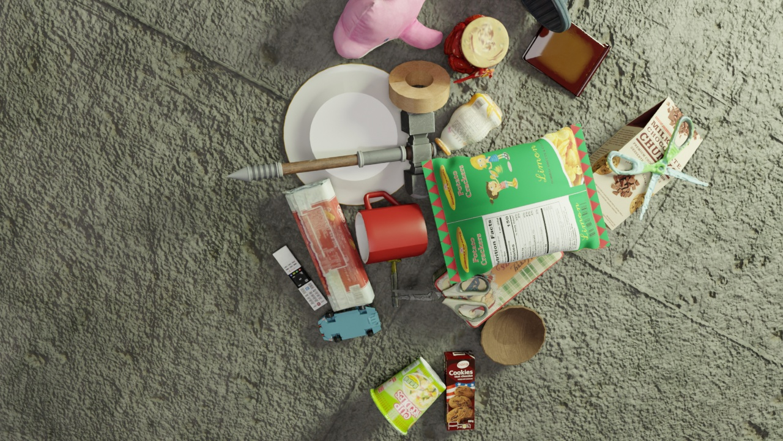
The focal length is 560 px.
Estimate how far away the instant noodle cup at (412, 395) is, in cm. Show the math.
Edges: (383, 416), (436, 373)
True size across the line of sight ≈ 12.0 cm
Size in the image = √((436 - 383)² + (416 - 373)²) = 68 px
Depth = focal length · true size / size in the image = 560 · 12.0 / 68 = 98.8 cm
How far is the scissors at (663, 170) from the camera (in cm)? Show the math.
Edges: (608, 167), (693, 124)
True size across the line of sight ≈ 14.8 cm
Size in the image = √((693 - 608)² + (167 - 124)²) = 95 px
Depth = focal length · true size / size in the image = 560 · 14.8 / 95 = 87.2 cm
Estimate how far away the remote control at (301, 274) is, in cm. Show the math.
Edges: (279, 249), (321, 307)
True size across the line of sight ≈ 12.3 cm
Size in the image = √((321 - 279)² + (307 - 249)²) = 72 px
Depth = focal length · true size / size in the image = 560 · 12.3 / 72 = 95.7 cm
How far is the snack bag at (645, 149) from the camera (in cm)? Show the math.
Edges: (602, 214), (697, 131)
True size across the line of sight ≈ 20.5 cm
Size in the image = √((697 - 602)² + (214 - 131)²) = 126 px
Depth = focal length · true size / size in the image = 560 · 20.5 / 126 = 91.1 cm
